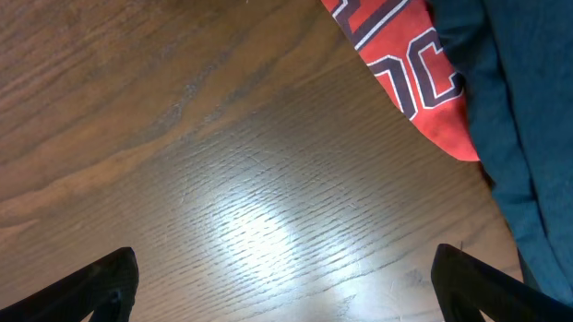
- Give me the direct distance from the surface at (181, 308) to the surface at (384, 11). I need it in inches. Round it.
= 11
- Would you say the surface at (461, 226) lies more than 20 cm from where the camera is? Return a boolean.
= True
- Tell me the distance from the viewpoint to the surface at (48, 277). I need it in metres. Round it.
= 0.24
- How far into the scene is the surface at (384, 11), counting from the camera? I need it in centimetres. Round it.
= 18
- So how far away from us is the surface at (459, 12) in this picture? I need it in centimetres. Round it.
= 16
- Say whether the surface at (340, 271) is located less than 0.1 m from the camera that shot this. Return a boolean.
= False
